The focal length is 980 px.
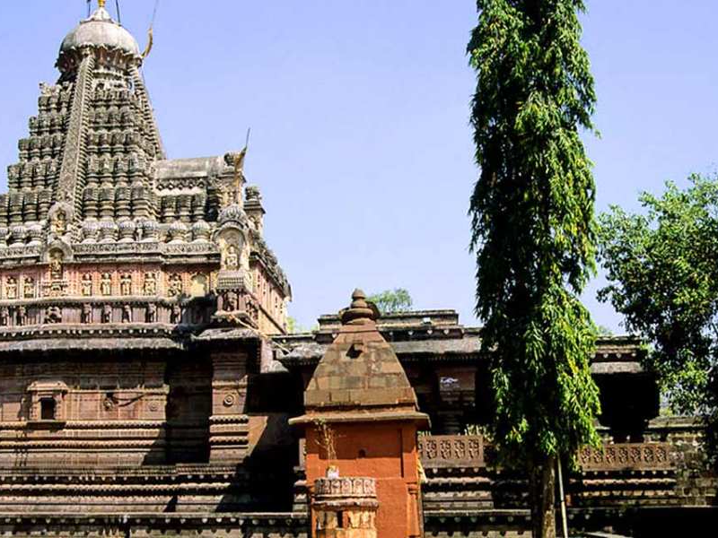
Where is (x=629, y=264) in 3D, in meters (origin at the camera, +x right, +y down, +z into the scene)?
(8.32, -0.15, 30.27)

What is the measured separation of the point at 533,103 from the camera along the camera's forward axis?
18.5 m

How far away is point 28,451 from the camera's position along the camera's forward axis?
31.4m

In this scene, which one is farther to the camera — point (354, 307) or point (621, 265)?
point (621, 265)

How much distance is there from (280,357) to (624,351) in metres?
9.50

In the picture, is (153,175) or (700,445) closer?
(700,445)

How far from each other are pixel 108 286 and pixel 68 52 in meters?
10.9

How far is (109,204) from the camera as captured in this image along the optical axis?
34486 mm

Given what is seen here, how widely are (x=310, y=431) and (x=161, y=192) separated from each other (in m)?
22.9

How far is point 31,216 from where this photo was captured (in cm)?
3484

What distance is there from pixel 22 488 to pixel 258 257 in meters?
10.8

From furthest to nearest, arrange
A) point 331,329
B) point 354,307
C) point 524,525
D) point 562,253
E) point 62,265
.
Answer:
point 62,265 → point 331,329 → point 524,525 → point 562,253 → point 354,307

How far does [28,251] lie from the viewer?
33291 millimetres

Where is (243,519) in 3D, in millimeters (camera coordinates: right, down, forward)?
(-2809, 6107, 23681)

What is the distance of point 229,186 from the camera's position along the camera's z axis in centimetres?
3485

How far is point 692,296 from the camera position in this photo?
28.7 meters

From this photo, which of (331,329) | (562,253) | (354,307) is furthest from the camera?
(331,329)

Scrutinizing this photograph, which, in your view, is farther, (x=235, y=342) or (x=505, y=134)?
(x=235, y=342)

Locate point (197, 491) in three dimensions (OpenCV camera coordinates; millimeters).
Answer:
(-4643, 6391, 27835)

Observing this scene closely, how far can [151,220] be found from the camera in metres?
34.2

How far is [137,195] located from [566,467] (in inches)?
748

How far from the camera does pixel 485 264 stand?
757 inches

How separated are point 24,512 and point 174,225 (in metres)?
11.3
